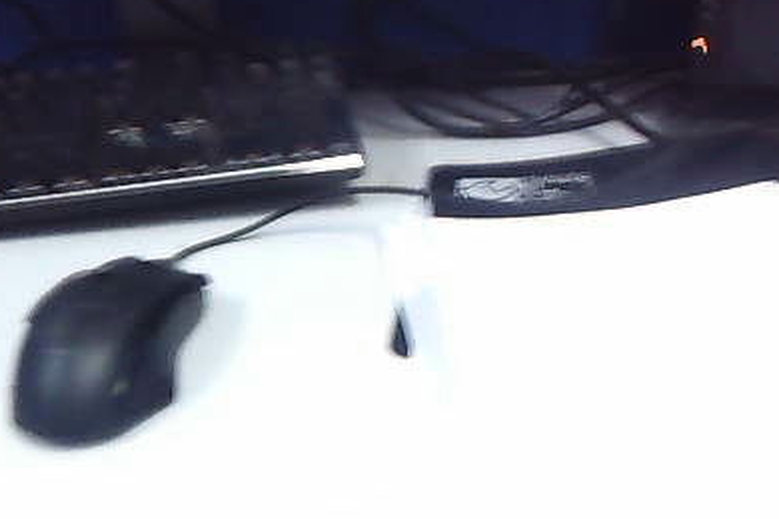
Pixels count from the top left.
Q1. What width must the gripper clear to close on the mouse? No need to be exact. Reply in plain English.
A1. The mouse: about 6 cm.

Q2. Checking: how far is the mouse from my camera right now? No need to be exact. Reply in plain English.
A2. Depth: 36 cm.

